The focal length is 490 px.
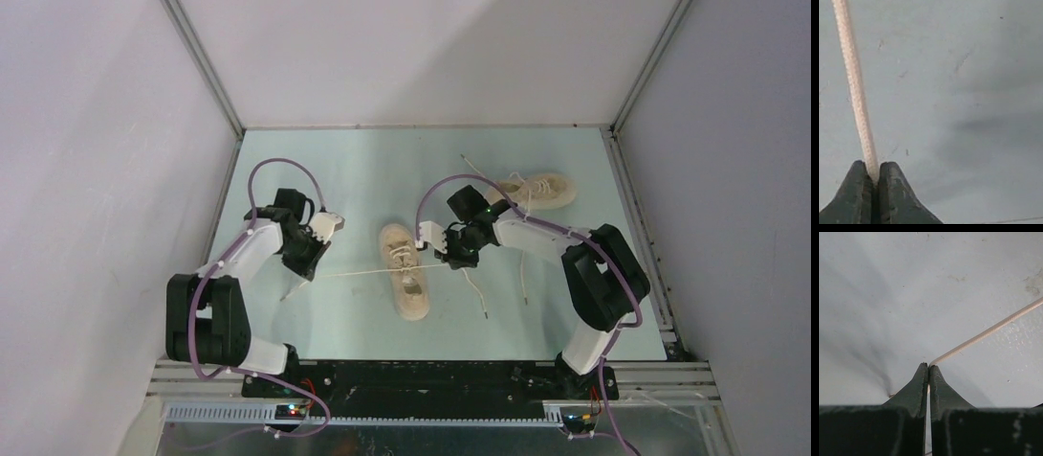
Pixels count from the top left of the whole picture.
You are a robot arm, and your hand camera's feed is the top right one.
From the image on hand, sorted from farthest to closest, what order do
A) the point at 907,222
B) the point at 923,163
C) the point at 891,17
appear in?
the point at 923,163 → the point at 891,17 → the point at 907,222

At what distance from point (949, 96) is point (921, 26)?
0.089 ft

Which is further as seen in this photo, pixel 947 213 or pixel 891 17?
pixel 947 213

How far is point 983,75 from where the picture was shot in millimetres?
172

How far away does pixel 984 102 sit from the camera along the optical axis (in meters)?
0.18

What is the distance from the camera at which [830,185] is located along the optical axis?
18.2cm

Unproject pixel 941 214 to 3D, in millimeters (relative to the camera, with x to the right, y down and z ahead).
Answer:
(4, 40, 191)

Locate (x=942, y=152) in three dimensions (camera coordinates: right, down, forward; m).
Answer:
(0.004, 0.015, 0.182)

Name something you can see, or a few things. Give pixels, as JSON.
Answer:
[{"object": "lace", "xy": [842, 10]}]

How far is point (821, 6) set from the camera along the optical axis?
0.515 ft

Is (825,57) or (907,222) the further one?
(825,57)

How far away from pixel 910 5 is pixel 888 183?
2.63 inches

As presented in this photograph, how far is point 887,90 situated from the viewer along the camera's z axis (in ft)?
0.56

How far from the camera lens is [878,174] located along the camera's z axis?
13.1 centimetres

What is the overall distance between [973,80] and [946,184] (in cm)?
4.2

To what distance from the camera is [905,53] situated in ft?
0.55

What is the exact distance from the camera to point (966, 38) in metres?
0.17
